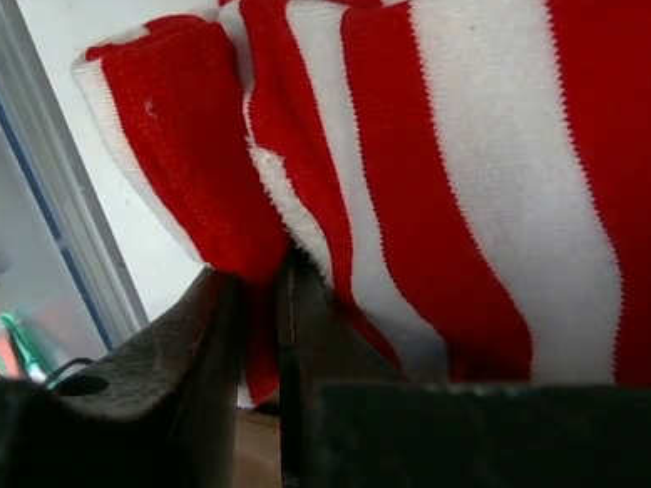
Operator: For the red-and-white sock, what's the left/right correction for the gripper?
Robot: Right 3.2 cm.
